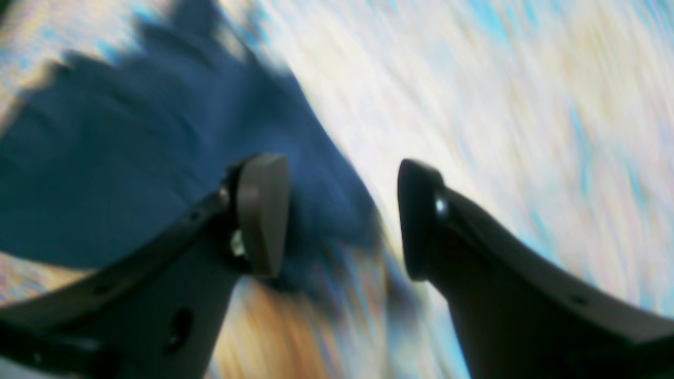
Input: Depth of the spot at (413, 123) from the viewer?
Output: The spot at (413, 123) sits about 0.267 meters away.
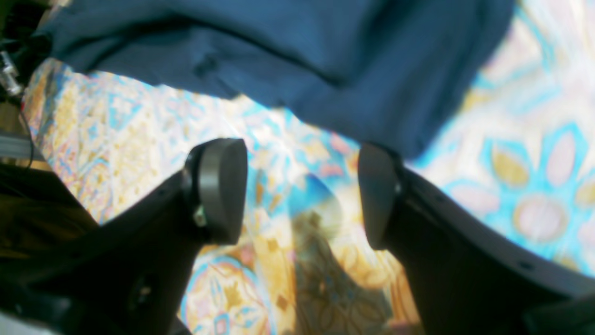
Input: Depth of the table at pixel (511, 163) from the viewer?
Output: The table at pixel (511, 163) sits about 0.100 meters away.
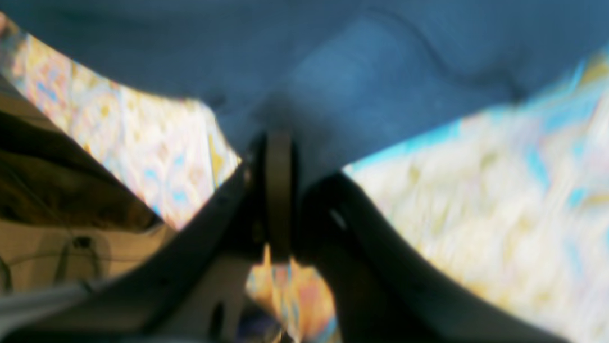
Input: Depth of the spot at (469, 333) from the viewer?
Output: The spot at (469, 333) sits about 0.048 meters away.
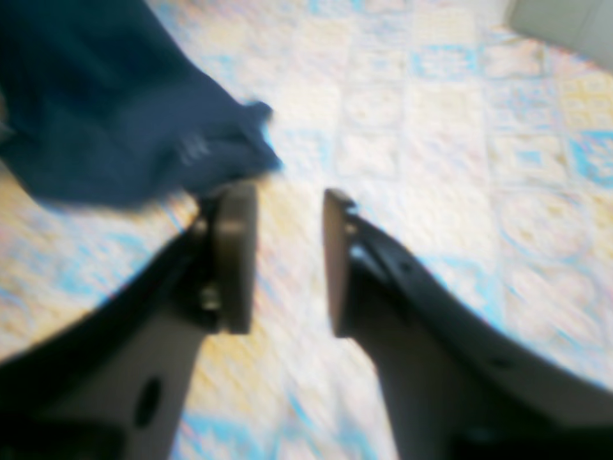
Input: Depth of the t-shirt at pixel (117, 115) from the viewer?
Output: The t-shirt at pixel (117, 115) sits about 0.445 meters away.
